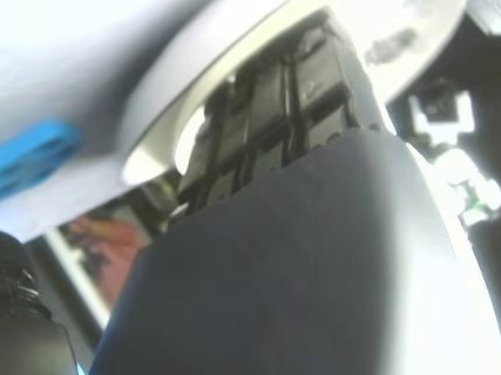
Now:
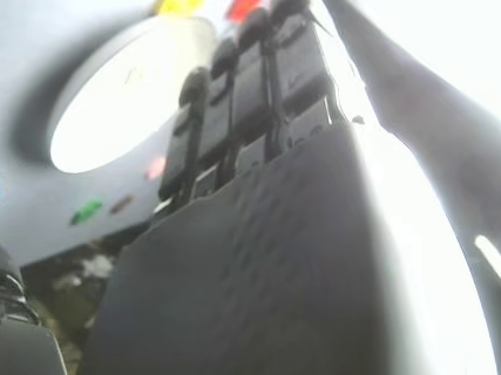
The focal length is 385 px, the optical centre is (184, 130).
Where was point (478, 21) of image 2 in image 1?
out of view
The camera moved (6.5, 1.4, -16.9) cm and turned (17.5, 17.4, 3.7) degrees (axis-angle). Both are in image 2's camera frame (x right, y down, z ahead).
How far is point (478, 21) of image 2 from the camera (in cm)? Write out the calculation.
Same point in image 1: out of view, so can't triangulate
Estimated depth ≈ 43.9 cm
